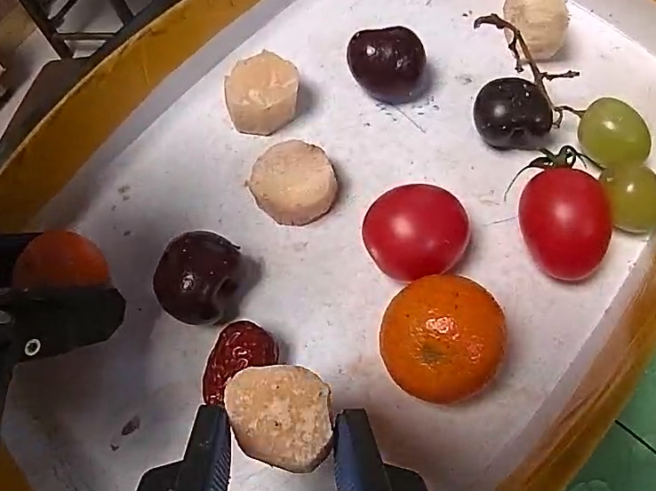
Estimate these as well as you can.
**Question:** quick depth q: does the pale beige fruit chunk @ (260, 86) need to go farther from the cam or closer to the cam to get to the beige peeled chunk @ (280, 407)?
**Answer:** closer

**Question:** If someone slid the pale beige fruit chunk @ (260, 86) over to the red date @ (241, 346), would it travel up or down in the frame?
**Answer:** down

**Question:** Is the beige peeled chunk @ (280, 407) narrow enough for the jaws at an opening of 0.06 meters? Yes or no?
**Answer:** yes

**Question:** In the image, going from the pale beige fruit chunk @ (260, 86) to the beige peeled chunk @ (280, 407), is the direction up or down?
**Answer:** down

